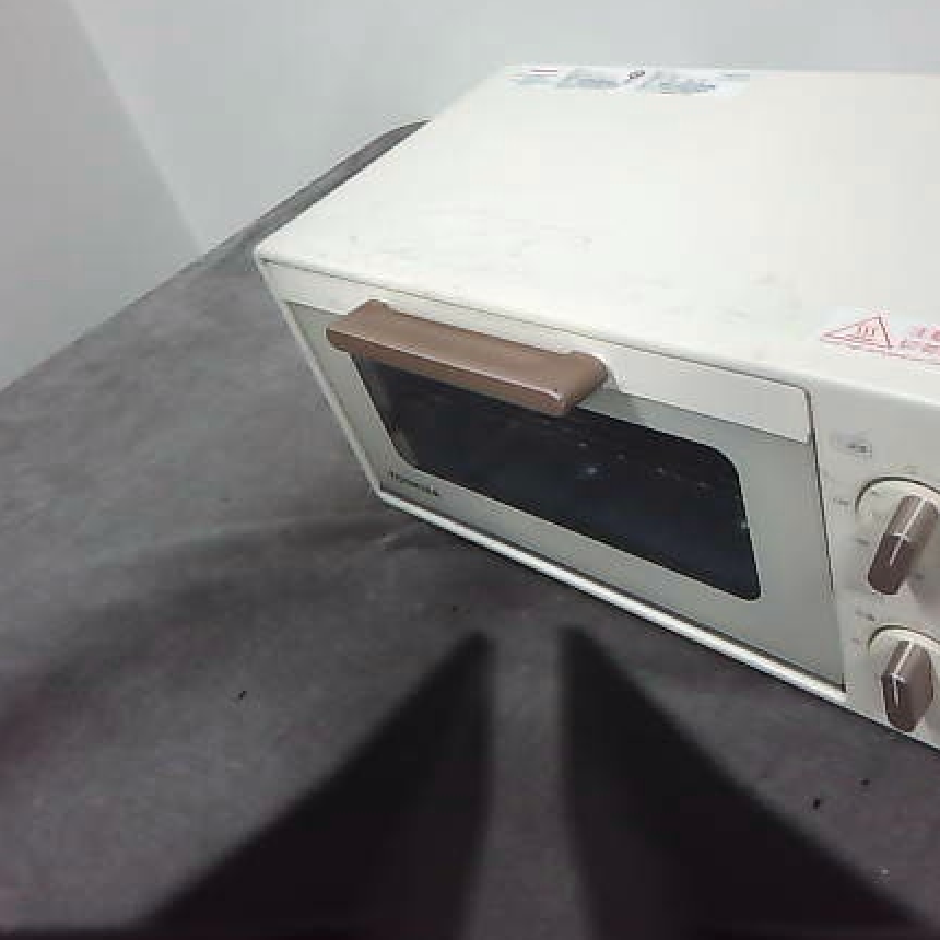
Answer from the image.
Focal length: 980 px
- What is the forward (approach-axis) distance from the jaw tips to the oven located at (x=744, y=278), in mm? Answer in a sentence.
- Along the gripper's pointing direction, the oven located at (x=744, y=278) lies ahead of the fingertips by 238 mm.
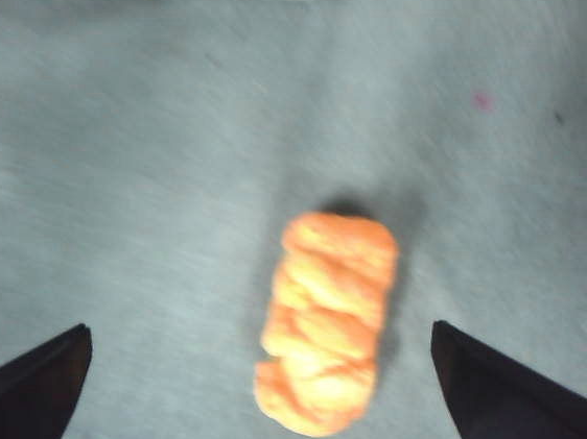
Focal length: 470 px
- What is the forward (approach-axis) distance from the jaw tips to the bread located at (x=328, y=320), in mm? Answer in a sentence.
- Along the gripper's pointing direction, the bread located at (x=328, y=320) lies ahead of the fingertips by 86 mm.
